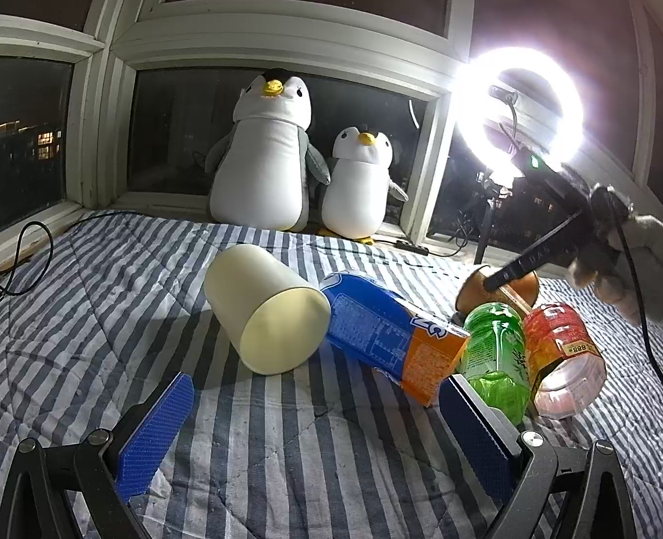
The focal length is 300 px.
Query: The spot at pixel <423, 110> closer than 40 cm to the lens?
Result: No
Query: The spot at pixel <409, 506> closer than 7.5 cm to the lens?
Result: No
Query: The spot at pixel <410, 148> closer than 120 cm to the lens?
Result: Yes
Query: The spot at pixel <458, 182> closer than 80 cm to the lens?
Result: Yes
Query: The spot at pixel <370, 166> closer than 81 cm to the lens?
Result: Yes
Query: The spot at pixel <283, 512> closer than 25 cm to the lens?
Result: Yes
